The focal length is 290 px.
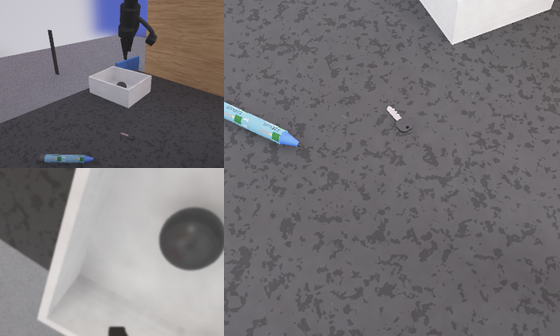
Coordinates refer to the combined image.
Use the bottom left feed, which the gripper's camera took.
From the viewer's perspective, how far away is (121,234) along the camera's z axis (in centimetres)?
24.8

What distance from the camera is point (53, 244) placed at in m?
0.282

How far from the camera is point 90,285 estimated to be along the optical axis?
279 mm

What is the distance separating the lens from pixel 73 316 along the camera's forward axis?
0.243 metres

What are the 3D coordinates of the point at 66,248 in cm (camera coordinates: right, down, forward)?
(-3.0, -0.2, 18.7)

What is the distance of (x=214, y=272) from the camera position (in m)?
0.237

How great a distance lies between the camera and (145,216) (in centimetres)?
23.3

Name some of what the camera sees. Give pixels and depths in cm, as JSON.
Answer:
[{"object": "ball", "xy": [192, 238], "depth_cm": 18.5}]

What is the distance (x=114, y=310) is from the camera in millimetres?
265

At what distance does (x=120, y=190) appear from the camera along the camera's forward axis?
22.9cm
